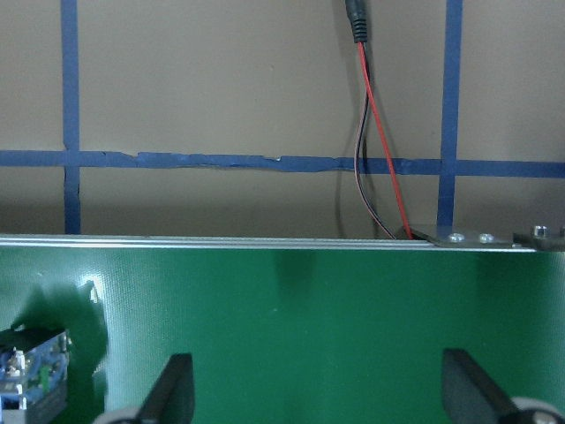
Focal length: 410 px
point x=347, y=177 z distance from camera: 257 mm.
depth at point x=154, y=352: 196 mm.
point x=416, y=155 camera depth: 256 mm.
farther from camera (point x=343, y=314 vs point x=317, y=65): Point x=317, y=65.
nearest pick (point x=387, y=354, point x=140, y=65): Point x=387, y=354.
